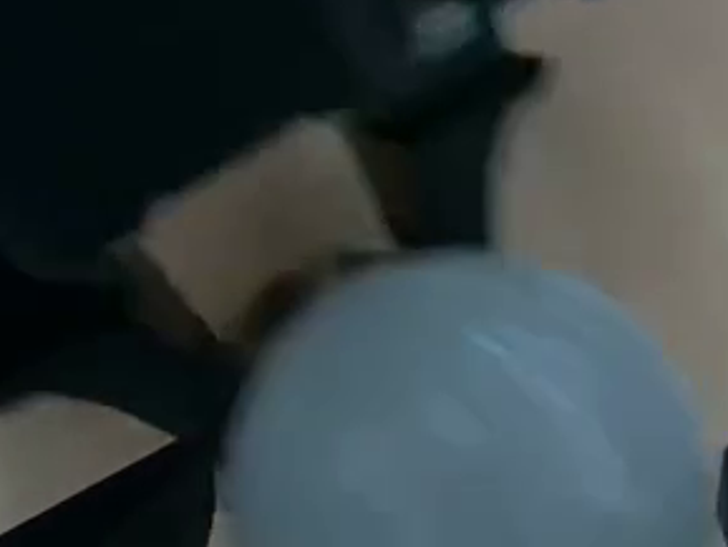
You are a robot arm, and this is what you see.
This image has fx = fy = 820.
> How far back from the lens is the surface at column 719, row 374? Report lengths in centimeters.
roughly 23.8 cm
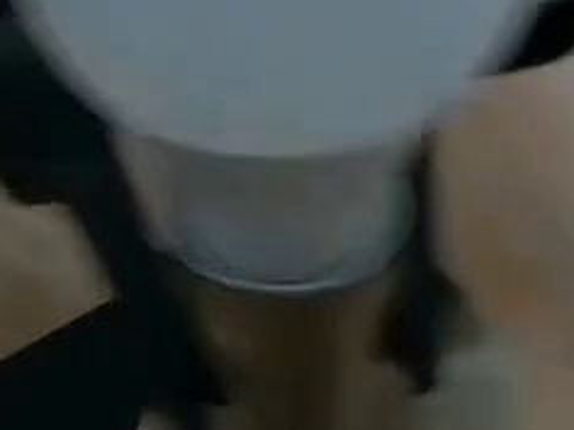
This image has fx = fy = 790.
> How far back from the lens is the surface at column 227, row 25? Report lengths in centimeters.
roughly 7.5 cm
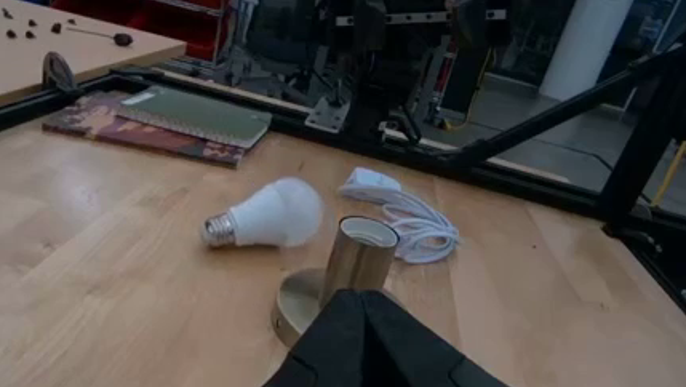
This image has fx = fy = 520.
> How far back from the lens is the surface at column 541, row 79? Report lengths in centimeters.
roughly 470.0 cm
